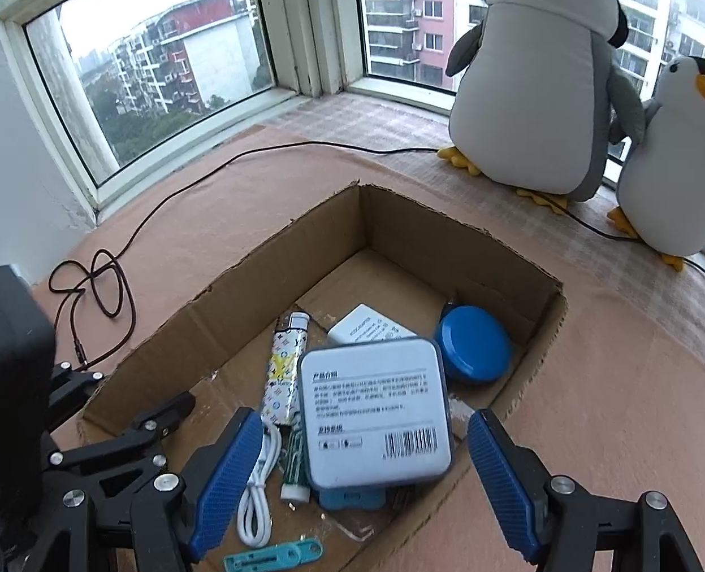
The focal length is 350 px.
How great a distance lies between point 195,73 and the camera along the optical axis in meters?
0.440

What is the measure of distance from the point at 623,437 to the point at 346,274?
23.8 centimetres

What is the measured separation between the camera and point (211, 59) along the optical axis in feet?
1.458

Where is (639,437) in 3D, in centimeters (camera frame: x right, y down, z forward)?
(19.7, 9.8, 16.2)

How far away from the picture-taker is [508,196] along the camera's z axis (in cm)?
32.9

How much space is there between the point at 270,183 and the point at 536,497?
0.383 m

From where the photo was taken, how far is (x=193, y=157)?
463 mm

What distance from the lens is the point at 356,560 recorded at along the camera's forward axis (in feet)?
0.438

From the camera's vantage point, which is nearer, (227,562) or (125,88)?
(227,562)

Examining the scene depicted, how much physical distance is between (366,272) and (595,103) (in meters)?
0.262

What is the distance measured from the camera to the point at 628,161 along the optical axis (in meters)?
0.250

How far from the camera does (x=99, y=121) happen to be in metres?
0.368

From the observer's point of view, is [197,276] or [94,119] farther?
[94,119]

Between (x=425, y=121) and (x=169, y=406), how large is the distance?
46.2cm

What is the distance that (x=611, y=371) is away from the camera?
0.645 ft

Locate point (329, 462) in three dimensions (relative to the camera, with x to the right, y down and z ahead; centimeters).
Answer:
(-1.1, 7.9, 14.3)

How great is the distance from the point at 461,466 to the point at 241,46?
0.633m

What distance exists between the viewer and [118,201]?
41.3 cm

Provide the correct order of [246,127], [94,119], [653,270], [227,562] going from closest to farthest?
1. [227,562]
2. [653,270]
3. [94,119]
4. [246,127]

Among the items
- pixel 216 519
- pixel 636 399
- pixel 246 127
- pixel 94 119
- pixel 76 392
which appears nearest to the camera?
pixel 216 519

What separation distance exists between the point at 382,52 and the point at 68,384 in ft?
2.000

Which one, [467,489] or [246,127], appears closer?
[467,489]

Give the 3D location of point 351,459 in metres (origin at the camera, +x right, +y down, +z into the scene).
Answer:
(-0.001, 0.078, 0.143)
